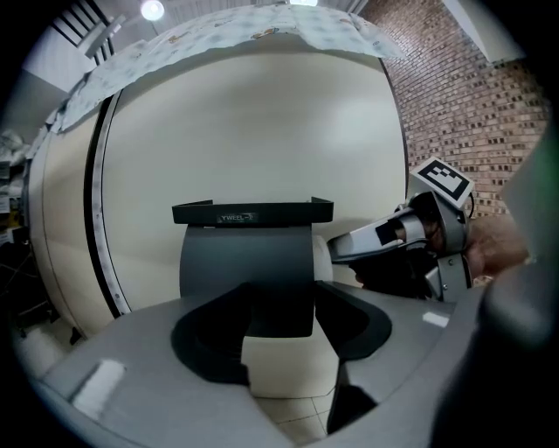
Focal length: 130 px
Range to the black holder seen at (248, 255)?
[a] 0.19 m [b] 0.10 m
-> [b] 0.10 m
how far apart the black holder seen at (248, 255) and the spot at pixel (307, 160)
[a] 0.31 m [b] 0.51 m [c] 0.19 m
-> [c] 0.19 m
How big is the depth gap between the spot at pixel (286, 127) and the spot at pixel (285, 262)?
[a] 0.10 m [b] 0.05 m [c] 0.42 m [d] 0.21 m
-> [a] 0.10 m
